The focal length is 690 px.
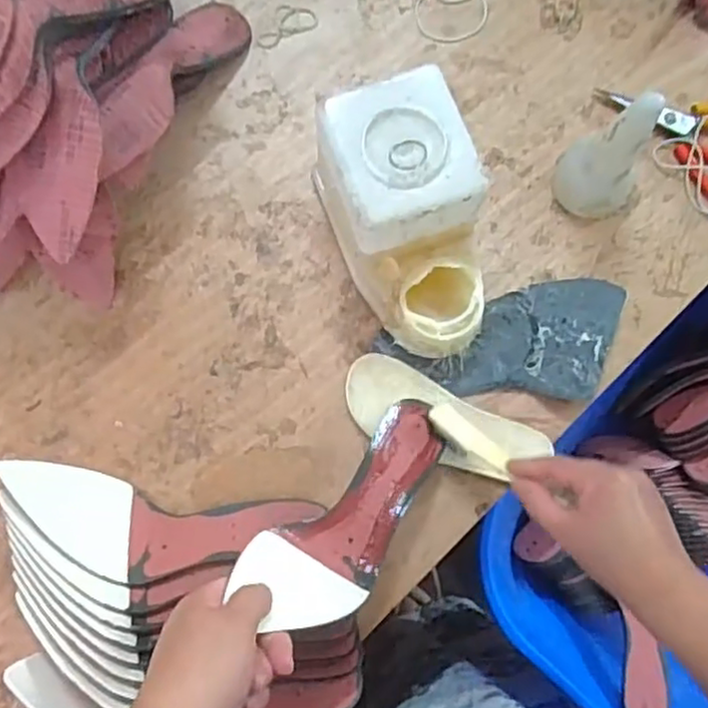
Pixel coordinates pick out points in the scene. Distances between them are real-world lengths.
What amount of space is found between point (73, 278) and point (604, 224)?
0.481m

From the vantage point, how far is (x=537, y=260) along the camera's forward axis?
24.62 inches

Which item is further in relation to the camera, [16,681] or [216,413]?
[216,413]

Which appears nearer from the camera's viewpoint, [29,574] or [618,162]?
[29,574]

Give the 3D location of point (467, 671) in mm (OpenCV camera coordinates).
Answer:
(118, 332, 721)

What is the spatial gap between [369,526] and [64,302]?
0.330 meters

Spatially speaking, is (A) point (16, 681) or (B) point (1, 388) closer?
(A) point (16, 681)

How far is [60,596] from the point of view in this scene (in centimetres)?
48.7

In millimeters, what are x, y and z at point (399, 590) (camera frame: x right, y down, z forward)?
(37, 195, 567)

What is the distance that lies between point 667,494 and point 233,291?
527 millimetres

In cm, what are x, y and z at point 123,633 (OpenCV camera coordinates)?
(-16.2, 19.6, 48.3)

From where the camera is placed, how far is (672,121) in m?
0.645

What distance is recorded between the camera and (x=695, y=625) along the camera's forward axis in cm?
39.6

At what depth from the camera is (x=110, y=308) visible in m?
0.607

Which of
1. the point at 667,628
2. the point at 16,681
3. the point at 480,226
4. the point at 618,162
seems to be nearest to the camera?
the point at 667,628

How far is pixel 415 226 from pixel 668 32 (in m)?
0.375

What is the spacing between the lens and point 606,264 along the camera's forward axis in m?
0.625

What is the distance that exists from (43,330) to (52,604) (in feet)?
0.777

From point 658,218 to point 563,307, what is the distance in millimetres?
140

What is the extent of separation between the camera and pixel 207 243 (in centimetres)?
62.1

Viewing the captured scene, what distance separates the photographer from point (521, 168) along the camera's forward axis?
64.4 centimetres

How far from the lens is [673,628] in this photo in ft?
1.324

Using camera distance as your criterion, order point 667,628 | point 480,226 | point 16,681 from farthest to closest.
point 480,226
point 16,681
point 667,628
